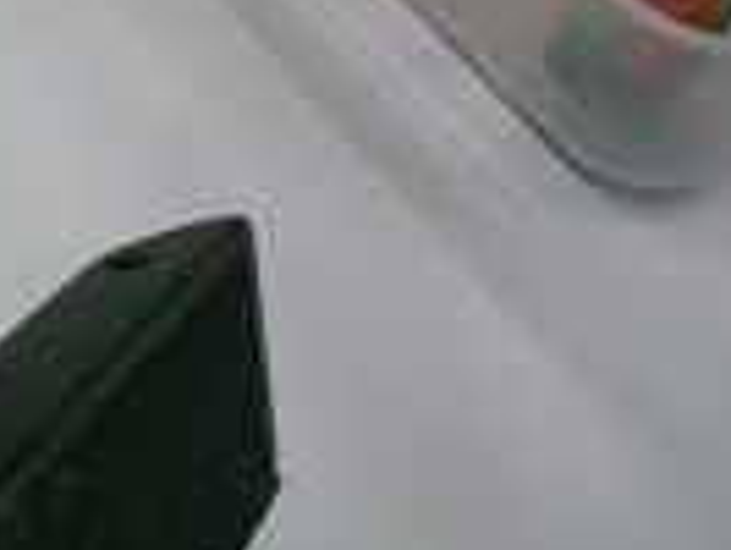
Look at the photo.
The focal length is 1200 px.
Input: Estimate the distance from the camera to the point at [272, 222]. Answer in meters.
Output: 0.216
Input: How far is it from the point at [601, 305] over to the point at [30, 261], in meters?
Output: 0.094
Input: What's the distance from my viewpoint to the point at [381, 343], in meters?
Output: 0.204
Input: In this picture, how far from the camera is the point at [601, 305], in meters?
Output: 0.211
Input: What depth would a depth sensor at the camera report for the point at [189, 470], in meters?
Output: 0.088
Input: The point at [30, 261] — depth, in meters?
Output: 0.209
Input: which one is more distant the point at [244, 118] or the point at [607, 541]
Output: point at [244, 118]
